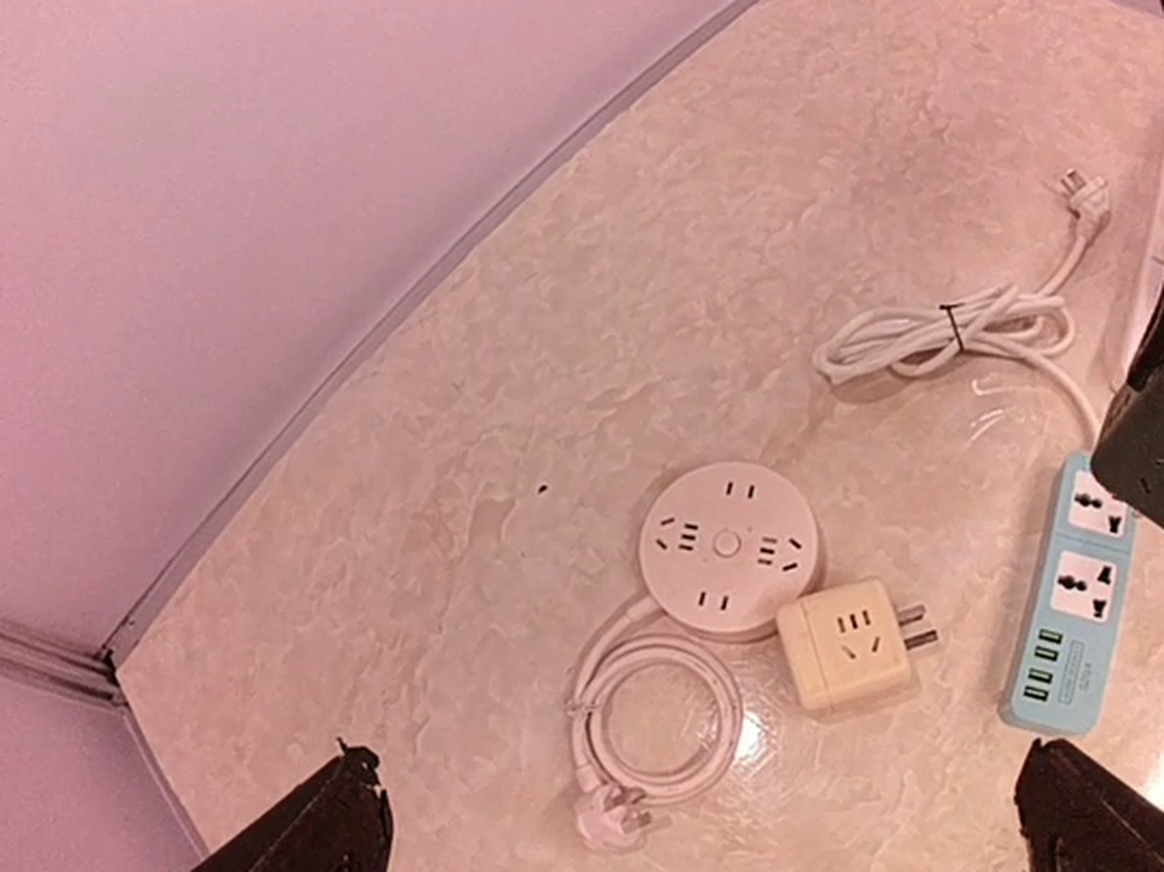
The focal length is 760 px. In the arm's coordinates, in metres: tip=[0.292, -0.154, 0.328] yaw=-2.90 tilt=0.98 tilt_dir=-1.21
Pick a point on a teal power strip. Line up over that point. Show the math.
Teal power strip: pixel (1057, 686)
Going straight down, the gripper lands at: (811, 807)
Gap right in the picture ≈ 0.134 m
Gap up in the picture ≈ 0.046 m
Picture right, in the arm's axes = (cos(yaw), sin(yaw)) = (cos(-2.90), sin(-2.90)) = (-0.971, -0.239)
Picture up, in the arm's axes = (-sin(yaw), cos(yaw)) = (0.239, -0.971)
Move = gap right × picture right + gap up × picture up = 0.134 × (-0.971, -0.239) + 0.046 × (0.239, -0.971) = (-0.119, -0.077) m
Goal = tip + move = (0.292, -0.154) + (-0.119, -0.077) = (0.173, -0.231) m
Distance to move = √((-0.119)² + (-0.077)²) = 0.142 m
Lined up to begin with (within 0.02 m)? 0.142 ≥ 0.02, so no
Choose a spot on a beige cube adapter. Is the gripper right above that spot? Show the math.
Beige cube adapter: pixel (847, 649)
Going straight down, the gripper lands at: (811, 807)
Gap right in the picture ≈ 0.025 m
Gap up in the picture ≈ 0.075 m
Picture right, in the arm's axes = (cos(yaw), sin(yaw)) = (cos(-2.90), sin(-2.90)) = (-0.971, -0.239)
Picture up, in the arm's axes = (-sin(yaw), cos(yaw)) = (0.239, -0.971)
Move = gap right × picture right + gap up × picture up = 0.025 × (-0.971, -0.239) + 0.075 × (0.239, -0.971) = (-0.006, -0.079) m
Goal = tip + move = (0.292, -0.154) + (-0.006, -0.079) = (0.286, -0.233) m
Distance to move = √((-0.006)² + (-0.079)²) = 0.079 m
Lined up (within 0.02 m)? 0.079 ≥ 0.02, so no
